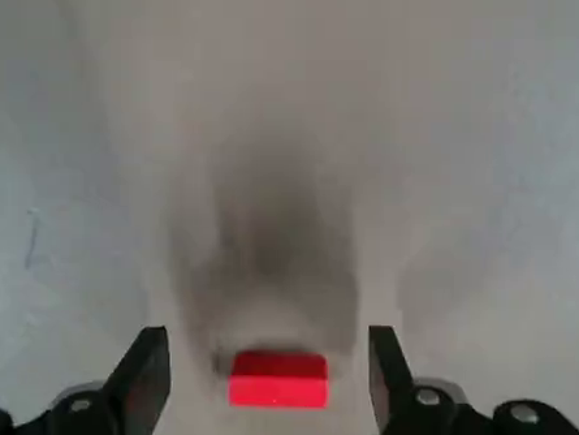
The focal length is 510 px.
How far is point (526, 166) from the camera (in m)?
0.153
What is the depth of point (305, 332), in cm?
16.8
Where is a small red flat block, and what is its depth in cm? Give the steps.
Position in the image: (279, 379)
Opposite edges: (228, 379), (328, 379)
Size in pixels = 328 - 228 = 100 px
True size ≈ 3.2 cm
Distance from the camera = focal length × true size / size in pixels = 510 × 3.2 / 100 = 16.3 cm
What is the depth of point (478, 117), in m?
0.150
